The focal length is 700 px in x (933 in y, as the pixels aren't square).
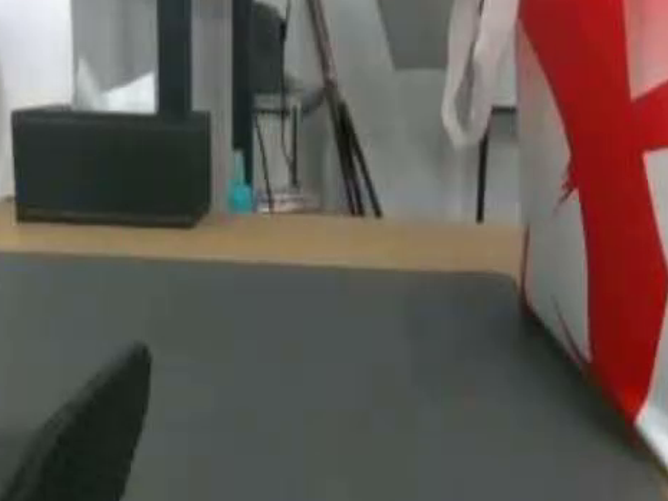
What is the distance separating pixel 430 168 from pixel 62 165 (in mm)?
2677

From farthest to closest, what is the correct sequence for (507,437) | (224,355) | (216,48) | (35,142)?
(216,48)
(35,142)
(224,355)
(507,437)

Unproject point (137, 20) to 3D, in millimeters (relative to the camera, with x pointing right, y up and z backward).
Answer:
(-297, 260, -1090)

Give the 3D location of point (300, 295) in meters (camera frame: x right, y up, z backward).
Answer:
(-0.028, -0.030, -0.612)

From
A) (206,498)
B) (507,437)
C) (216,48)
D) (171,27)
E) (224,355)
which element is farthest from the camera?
(216,48)

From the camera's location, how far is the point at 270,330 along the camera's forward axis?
52.5cm

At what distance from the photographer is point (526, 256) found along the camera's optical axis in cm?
50.0

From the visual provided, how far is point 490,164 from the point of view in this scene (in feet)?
10.333

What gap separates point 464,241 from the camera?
834mm

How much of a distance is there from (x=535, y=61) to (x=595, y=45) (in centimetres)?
5.2

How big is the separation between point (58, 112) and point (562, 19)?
62.2 cm

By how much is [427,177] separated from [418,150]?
108 mm

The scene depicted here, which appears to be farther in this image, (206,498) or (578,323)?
(578,323)

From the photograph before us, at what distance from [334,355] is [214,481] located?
0.164m

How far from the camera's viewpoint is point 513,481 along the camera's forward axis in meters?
0.335

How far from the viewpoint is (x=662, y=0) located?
313mm

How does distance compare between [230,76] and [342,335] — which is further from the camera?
[230,76]

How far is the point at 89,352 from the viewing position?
0.481 m

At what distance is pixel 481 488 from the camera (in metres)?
0.330

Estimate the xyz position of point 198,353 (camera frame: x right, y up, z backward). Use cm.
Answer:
(-9.1, -5.3, -48.0)

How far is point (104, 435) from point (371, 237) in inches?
28.68

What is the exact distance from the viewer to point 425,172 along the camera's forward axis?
337.2 cm
